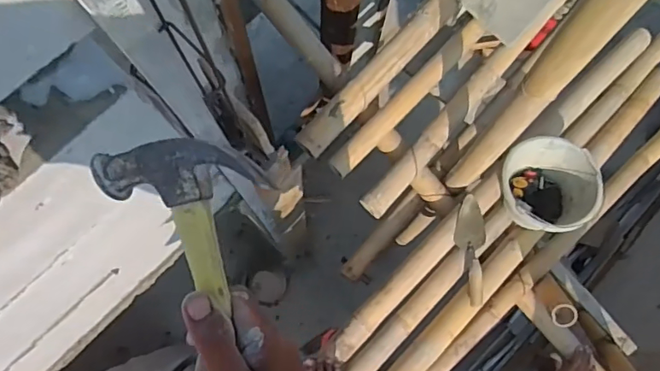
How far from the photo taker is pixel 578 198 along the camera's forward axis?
49.86 inches

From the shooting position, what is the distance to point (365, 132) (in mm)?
1404

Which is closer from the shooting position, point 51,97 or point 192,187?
point 192,187

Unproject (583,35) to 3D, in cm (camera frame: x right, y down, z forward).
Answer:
(35.3, -20.6, 70.4)

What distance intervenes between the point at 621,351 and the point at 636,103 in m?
0.71

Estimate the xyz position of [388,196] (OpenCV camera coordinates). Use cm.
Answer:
(16.0, 3.1, 137.3)

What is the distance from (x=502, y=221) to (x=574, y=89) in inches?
18.25

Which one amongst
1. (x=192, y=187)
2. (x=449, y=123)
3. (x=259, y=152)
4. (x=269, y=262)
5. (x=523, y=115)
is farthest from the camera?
(x=269, y=262)

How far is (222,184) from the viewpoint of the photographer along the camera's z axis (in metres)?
1.03

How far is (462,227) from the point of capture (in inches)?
52.57

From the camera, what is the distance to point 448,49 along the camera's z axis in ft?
4.70

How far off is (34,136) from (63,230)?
6.74 inches

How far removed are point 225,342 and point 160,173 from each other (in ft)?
0.38

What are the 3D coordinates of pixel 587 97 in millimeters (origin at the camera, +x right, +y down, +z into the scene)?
(754, -254, 1462)

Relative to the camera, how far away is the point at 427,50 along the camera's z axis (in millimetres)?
1420

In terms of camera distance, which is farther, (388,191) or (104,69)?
(388,191)

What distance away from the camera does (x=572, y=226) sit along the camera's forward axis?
1237 mm

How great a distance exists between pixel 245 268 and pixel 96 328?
5.839 ft

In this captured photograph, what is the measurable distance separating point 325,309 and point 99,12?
2.50 meters

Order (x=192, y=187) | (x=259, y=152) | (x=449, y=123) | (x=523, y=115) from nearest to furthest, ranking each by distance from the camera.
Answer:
1. (x=192, y=187)
2. (x=523, y=115)
3. (x=259, y=152)
4. (x=449, y=123)

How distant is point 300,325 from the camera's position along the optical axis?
110.30 inches

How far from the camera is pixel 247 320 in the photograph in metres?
0.35

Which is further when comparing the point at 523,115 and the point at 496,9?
the point at 496,9
